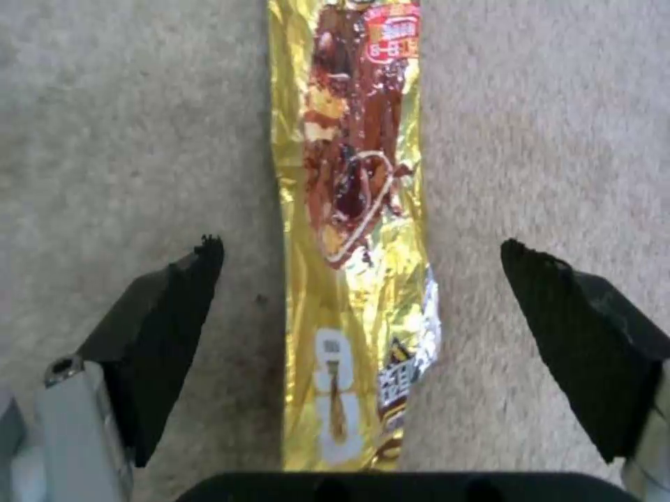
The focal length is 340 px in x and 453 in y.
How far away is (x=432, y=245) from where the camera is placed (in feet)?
0.52

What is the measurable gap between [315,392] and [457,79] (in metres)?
0.14

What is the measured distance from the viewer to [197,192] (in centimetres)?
12.1

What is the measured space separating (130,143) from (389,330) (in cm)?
10.4

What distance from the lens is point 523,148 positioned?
0.637 feet

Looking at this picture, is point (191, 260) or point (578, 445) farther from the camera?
point (578, 445)

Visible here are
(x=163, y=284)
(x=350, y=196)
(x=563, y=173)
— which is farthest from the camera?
(x=563, y=173)

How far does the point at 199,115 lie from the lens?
0.412ft

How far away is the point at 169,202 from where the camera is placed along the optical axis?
11.7 cm

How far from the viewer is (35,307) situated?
0.327 feet

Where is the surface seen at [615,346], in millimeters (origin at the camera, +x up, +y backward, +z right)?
(-16, -77, 64)

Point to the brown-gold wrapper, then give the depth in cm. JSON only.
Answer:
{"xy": [352, 230], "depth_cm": 12.9}

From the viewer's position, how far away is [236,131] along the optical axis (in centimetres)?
13.0

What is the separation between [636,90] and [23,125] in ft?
1.18

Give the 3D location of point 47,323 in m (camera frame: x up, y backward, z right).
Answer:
(-0.016, -0.100, -0.086)

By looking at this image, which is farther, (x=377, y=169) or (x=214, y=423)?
(x=377, y=169)

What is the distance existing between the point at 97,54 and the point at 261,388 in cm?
10.3

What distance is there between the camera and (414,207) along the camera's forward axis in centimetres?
14.6
